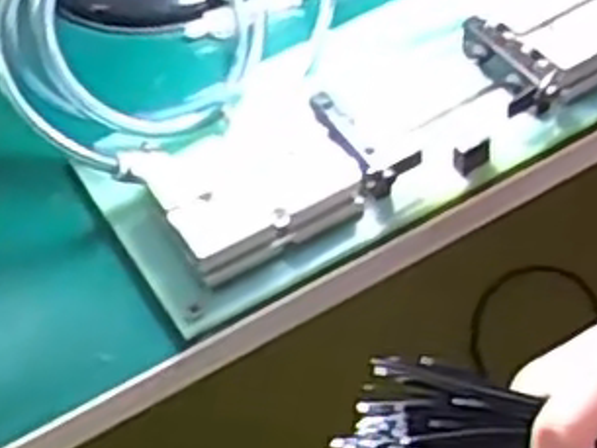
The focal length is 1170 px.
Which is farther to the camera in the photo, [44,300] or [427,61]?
[427,61]

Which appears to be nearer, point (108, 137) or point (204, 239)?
point (204, 239)

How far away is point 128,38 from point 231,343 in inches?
7.56

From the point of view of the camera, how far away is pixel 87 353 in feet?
1.53

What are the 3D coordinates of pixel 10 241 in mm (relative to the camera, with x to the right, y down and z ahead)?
(-127, 8, 516)

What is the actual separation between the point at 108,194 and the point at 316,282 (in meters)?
0.10

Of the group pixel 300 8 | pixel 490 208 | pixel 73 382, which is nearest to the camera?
pixel 73 382

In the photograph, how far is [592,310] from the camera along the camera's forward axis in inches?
53.51

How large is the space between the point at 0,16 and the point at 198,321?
16.3cm

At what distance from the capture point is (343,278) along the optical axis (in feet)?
1.59

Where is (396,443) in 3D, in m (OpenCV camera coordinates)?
(0.033, 0.074, 0.398)

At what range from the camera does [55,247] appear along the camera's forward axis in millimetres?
508

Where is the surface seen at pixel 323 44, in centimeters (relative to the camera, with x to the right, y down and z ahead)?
(1.2, -8.5, 55.2)

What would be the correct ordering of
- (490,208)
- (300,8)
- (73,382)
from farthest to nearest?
(300,8) > (490,208) > (73,382)

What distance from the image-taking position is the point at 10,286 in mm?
500

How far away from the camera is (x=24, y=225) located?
0.52 meters

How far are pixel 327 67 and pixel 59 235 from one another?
0.468 ft

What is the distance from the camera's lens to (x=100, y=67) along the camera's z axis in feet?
1.94

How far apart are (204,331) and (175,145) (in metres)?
0.10

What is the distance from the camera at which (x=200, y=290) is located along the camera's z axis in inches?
18.36

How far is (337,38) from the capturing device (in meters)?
0.56

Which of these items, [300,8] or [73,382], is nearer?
[73,382]

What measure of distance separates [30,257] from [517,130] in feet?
0.71
